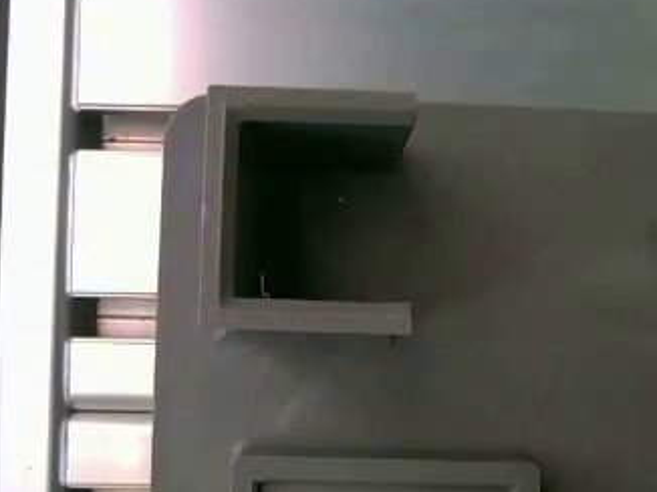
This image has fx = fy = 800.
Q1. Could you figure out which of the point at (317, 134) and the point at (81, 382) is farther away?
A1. point at (81, 382)

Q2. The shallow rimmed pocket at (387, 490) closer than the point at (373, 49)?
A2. yes

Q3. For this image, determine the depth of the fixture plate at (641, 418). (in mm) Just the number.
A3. 159

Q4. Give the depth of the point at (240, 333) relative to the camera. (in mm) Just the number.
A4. 161

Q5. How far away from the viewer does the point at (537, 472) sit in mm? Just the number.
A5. 147

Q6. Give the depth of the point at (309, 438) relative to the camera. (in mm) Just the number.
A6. 159

